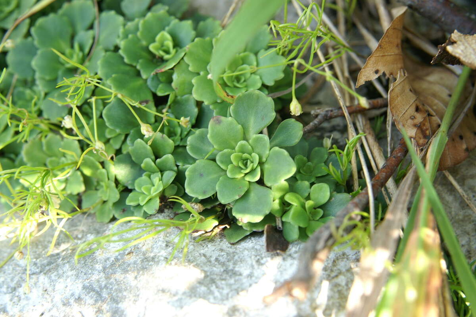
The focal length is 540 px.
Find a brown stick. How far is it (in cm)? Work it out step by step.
Location: (327, 237)
Endpoints: (267, 303), (404, 143)
Size in the image = √((404 - 267)² + (303 - 143)²) = 211 px
True size ≈ 5.5 cm
Distance = focal length · true size / size in the image = 540 · 5.5 / 211 = 14.1 cm
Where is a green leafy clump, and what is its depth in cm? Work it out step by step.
Location: (240, 158)
Endpoints: (231, 213), (257, 90)
Size in the image = √((257 - 231)² + (213 - 90)²) = 126 px
True size ≈ 4.0 cm
Distance = focal length · true size / size in the image = 540 · 4.0 / 126 = 17.1 cm
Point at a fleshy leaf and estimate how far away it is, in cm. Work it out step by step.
Location: (252, 112)
Endpoints: (250, 91), (255, 134)
Size in the image = √((255 - 250)² + (134 - 91)²) = 43 px
True size ≈ 1.4 cm
Distance = focal length · true size / size in the image = 540 · 1.4 / 43 = 17.6 cm
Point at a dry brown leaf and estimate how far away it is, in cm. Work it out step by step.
Location: (385, 54)
Endpoints: (357, 86), (406, 10)
Size in the image = √((406 - 357)² + (86 - 10)²) = 90 px
True size ≈ 3.0 cm
Distance = focal length · true size / size in the image = 540 · 3.0 / 90 = 18.0 cm
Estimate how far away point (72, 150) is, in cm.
19.6
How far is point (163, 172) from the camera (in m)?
0.181
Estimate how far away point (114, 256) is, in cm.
17.1
